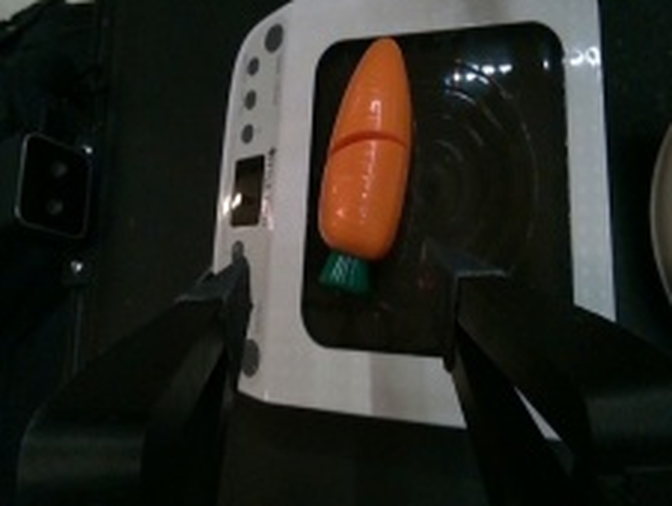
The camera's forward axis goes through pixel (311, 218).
Give the orange toy carrot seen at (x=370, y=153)'s coordinates in the camera frame, in inches, with axes x right, y down, z forward.
(1.0, -0.8, 7.9)
